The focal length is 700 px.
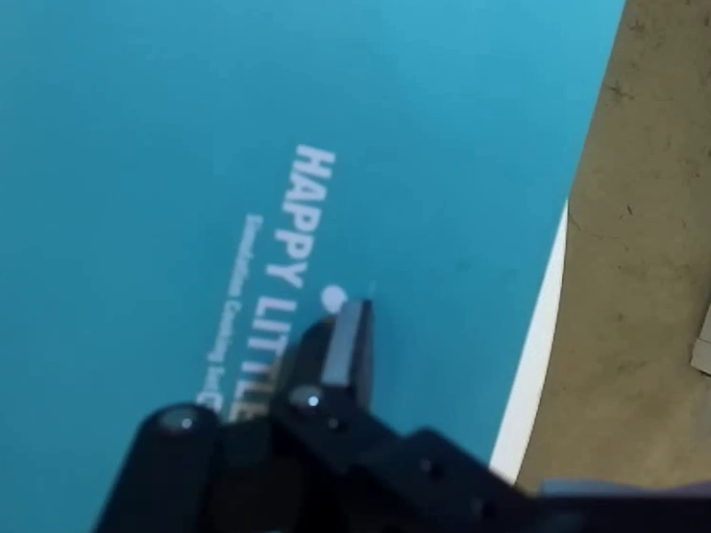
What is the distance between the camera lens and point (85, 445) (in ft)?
0.515

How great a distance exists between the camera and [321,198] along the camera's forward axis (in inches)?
6.17

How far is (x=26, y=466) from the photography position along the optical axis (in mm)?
155

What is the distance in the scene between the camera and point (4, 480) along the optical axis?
0.155 metres

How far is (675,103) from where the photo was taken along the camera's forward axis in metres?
1.400

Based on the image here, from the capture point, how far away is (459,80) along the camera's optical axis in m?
0.159

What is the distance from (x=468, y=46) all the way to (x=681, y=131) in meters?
1.449

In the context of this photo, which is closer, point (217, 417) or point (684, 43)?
point (217, 417)

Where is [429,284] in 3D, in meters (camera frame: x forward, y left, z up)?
(0.170, -0.018, -0.004)

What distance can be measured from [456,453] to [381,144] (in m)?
0.082

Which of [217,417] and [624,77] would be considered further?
[624,77]

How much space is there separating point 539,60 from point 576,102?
0.015 m

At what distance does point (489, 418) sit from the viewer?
0.606ft

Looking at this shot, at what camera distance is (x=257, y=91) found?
147mm

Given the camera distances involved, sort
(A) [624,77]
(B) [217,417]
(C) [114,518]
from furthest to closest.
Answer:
1. (A) [624,77]
2. (B) [217,417]
3. (C) [114,518]

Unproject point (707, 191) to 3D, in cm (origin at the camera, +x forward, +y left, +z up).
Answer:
(149.7, -78.4, 16.7)

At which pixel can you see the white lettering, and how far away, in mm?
(277, 309), 161 mm

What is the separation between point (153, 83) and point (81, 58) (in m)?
0.013
